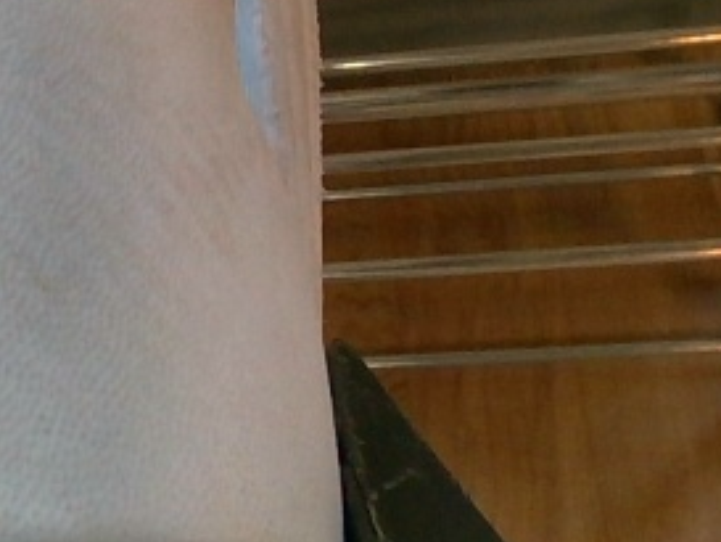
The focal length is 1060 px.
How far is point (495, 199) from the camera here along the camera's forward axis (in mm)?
677

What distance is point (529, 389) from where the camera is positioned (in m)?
0.626

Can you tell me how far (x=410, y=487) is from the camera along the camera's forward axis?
7.8 cm

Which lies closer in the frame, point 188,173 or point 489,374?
point 188,173

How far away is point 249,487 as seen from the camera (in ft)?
0.238

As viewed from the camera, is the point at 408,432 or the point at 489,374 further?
the point at 489,374

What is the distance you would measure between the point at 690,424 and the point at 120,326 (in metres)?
0.592

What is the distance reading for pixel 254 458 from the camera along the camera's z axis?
71 mm

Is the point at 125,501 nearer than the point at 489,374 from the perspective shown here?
Yes

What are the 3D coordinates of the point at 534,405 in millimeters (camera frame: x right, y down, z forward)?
(95, 74, 622)

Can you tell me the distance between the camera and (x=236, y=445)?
7.0cm

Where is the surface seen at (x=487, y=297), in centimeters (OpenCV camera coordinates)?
(7.3, 1.4, 65.0)

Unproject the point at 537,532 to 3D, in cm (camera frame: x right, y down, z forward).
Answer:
(9.1, 13.7, 59.7)

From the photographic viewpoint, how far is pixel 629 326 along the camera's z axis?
2.112ft

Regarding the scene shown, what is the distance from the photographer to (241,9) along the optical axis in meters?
0.078

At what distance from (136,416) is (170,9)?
27 millimetres

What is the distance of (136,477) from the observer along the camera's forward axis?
0.063 metres

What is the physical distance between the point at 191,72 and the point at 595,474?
1.864ft

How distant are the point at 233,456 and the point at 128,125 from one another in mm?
22
